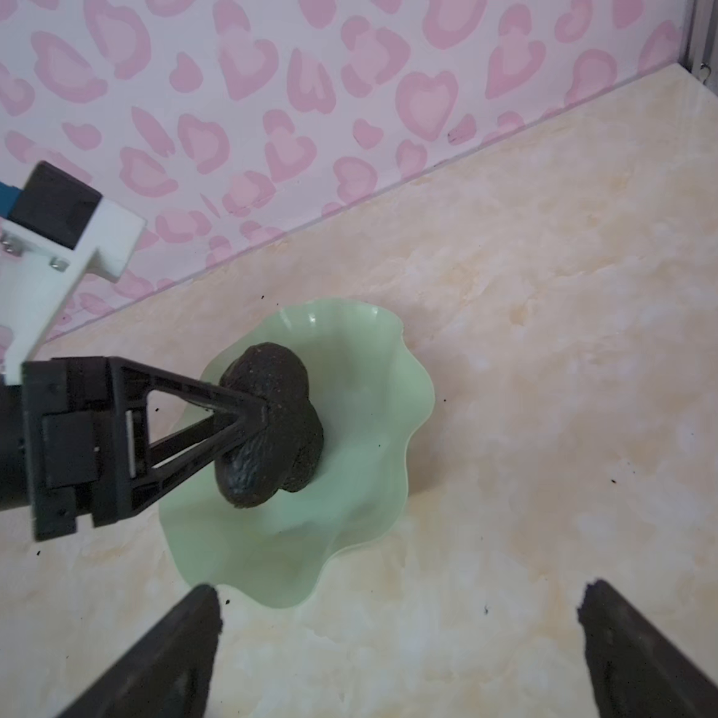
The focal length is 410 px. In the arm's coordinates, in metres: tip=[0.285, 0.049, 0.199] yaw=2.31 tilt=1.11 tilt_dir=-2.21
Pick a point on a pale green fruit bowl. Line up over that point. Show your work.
Pale green fruit bowl: at (262, 549)
Where the gripper would land: (516, 647)
Error right in the picture ≈ -0.171 m
Error up in the picture ≈ 0.062 m
Picture right, in the arm's axes = (cos(yaw), sin(yaw)) = (cos(2.31), sin(2.31)) = (-0.674, 0.739)
Picture up, in the arm's axes = (-sin(yaw), cos(yaw)) = (-0.739, -0.674)
Move = error right × picture right + error up × picture up = -0.171 × (-0.674, 0.739) + 0.062 × (-0.739, -0.674) = (0.069, -0.168) m
Goal = tip + move = (0.285, 0.049) + (0.069, -0.168) = (0.354, -0.119) m
Length of the move = √(0.069² + (-0.168)²) = 0.182 m
Already lined up (within 0.02 m)? 0.182 ≥ 0.02, so no
